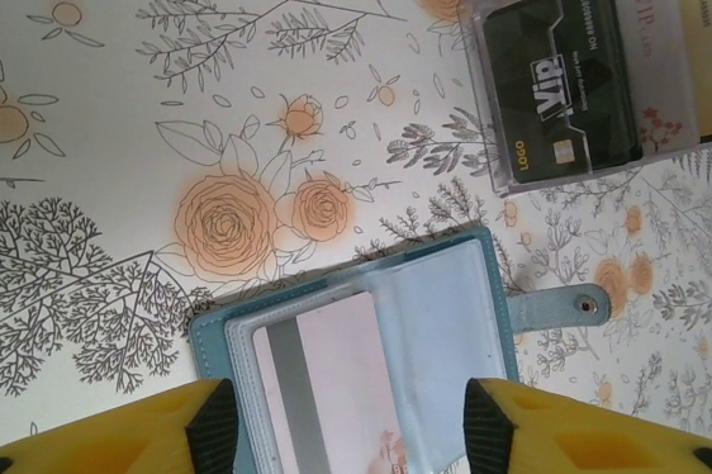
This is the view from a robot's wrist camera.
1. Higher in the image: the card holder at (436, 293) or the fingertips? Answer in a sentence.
The card holder at (436, 293) is higher in the image.
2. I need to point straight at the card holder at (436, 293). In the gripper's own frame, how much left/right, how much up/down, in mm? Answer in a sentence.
Aligning the claw with the card holder at (436, 293) in the end effector's frame takes 41 mm to the right and 56 mm down.
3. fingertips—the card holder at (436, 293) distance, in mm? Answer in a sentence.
The straight-line distance between the gripper tips and the card holder at (436, 293) is 138 mm.
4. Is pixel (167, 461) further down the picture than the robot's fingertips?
Yes.
